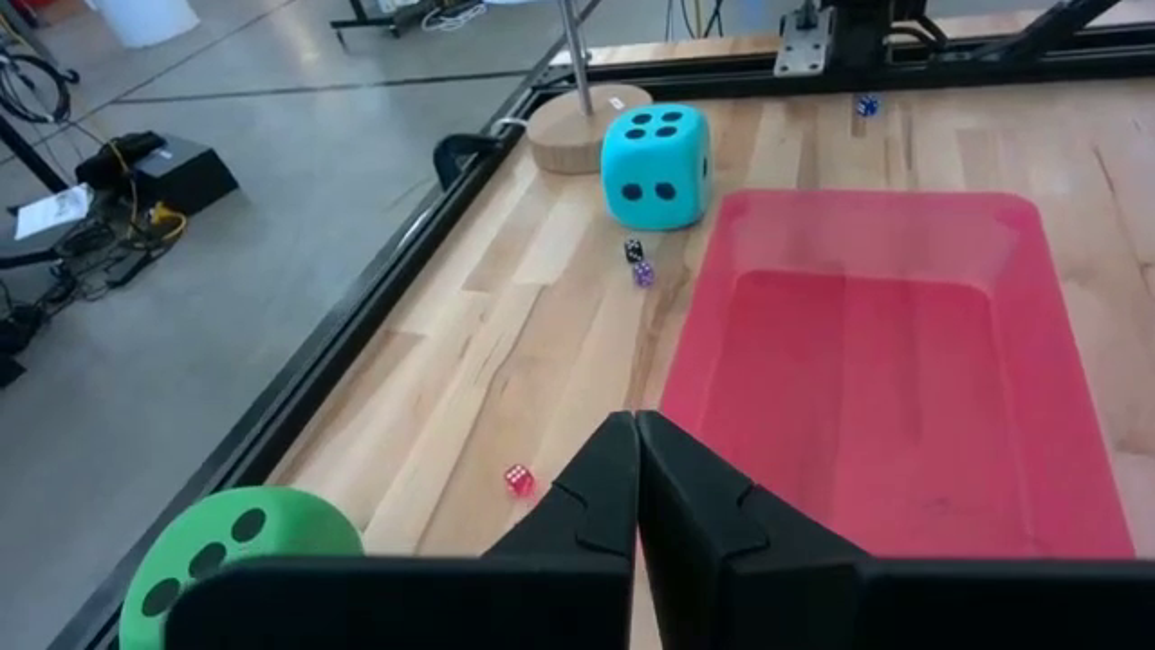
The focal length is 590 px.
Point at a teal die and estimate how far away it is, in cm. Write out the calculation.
Pixel: (656, 150)
Opposite edges: (656, 105), (656, 228)
Apparent span = 228 - 105 = 123 px
Physical span ≈ 10.3 cm
Distance from the camera = focal length × physical span / apparent span = 590 × 10.3 / 123 = 49.4 cm
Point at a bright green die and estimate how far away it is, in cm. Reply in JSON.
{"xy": [255, 522], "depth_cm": 27.9}
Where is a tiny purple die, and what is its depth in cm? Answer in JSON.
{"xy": [643, 271], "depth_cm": 46.1}
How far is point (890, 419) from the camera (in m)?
0.336
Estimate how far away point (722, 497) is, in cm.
7.1
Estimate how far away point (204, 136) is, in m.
3.628
